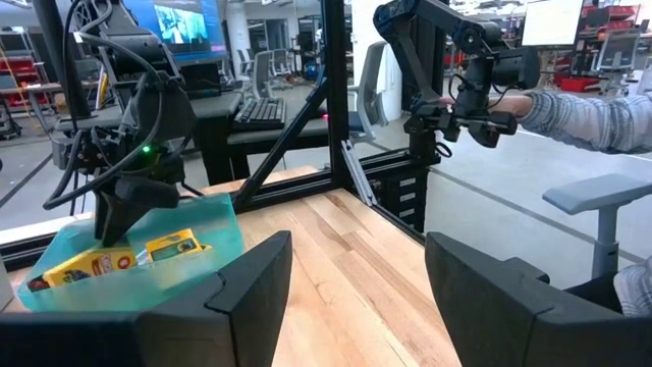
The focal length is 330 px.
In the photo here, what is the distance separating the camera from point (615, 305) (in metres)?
0.651

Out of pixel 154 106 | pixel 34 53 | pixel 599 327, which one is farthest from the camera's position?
pixel 34 53

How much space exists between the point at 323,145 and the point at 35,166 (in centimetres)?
404.1

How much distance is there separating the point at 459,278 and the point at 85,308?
1.525 ft

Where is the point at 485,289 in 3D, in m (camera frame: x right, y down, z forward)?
(0.034, 0.023, 0.072)

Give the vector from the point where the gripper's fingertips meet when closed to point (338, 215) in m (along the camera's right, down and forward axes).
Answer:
(0.008, 0.037, 0.515)

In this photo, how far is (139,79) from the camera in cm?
39.7

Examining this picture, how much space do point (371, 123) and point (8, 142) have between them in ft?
15.497

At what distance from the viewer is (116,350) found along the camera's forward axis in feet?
0.118

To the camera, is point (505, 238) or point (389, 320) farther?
point (505, 238)

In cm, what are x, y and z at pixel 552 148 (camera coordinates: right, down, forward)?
(233.1, -39.2, 340.6)

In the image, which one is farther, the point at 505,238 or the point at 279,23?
the point at 279,23

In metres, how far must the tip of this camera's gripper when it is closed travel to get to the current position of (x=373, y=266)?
0.381

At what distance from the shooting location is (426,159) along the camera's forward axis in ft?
2.696

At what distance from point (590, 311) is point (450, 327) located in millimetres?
37

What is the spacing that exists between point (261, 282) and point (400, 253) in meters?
0.452

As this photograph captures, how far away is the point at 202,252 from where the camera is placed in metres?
0.429

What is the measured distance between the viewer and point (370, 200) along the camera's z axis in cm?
65.6

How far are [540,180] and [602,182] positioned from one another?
2.133m

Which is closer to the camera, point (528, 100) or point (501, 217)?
point (528, 100)

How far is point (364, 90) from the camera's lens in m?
2.423

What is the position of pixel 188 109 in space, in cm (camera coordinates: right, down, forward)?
(-16.6, -9.0, 38.9)

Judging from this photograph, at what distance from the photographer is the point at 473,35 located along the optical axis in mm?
622

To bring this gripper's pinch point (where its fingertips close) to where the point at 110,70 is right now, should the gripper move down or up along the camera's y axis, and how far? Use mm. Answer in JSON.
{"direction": "up", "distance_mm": 156}

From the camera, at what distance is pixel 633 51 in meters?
4.524

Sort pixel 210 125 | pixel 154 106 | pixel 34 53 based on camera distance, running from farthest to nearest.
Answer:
1. pixel 34 53
2. pixel 210 125
3. pixel 154 106

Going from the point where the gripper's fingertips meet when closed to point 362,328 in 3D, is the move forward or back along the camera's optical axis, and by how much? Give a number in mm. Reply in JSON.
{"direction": "forward", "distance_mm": 264}
